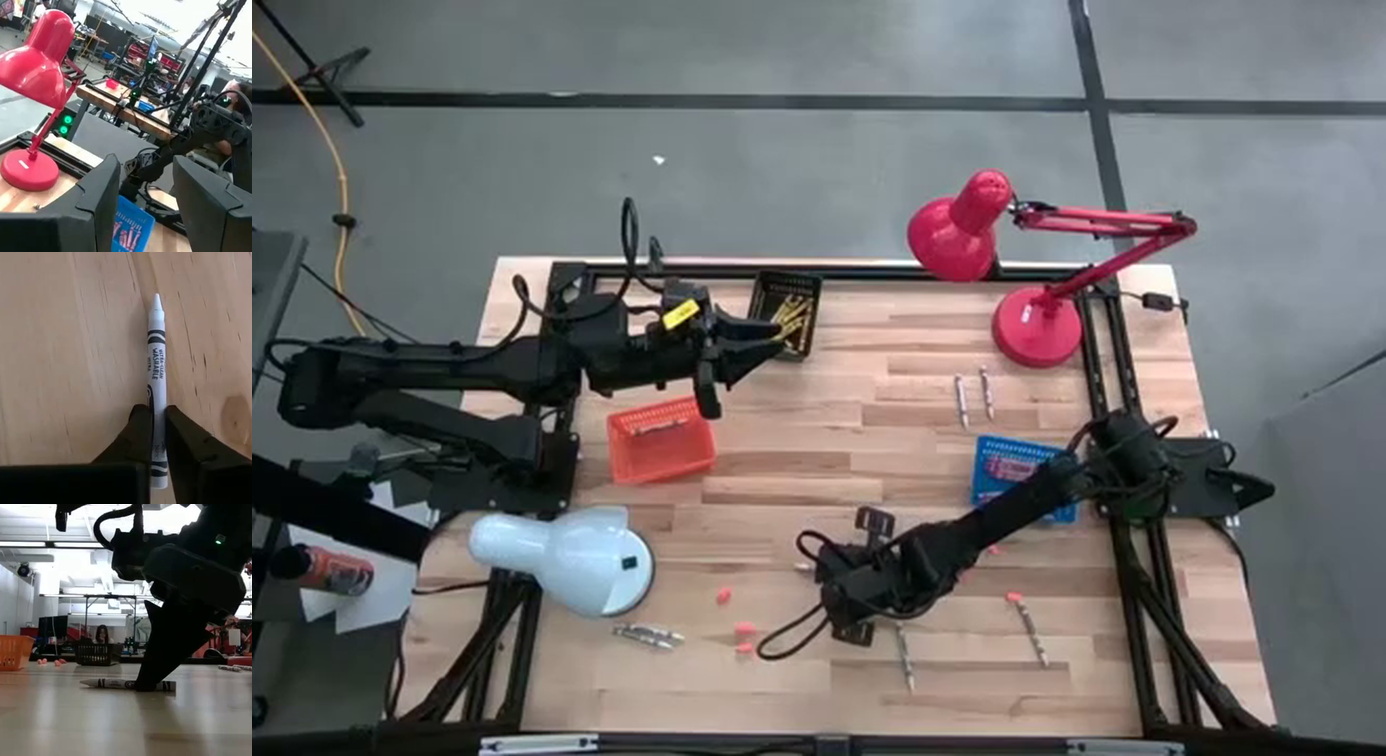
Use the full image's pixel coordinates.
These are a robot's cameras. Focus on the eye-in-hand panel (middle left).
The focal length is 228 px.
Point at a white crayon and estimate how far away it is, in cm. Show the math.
Location: (155, 350)
Opposite edges: (154, 294), (159, 488)
Size in the image = √((159 - 154)² + (488 - 294)²) = 194 px
Physical size ≈ 8.4 cm
Depth = focal length · physical size / size in the image = 228 · 8.4 / 194 = 9.9 cm
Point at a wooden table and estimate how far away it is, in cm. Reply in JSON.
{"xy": [38, 357], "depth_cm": 9.9}
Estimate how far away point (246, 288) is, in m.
0.108
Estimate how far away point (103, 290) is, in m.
0.104
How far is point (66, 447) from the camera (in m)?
0.096
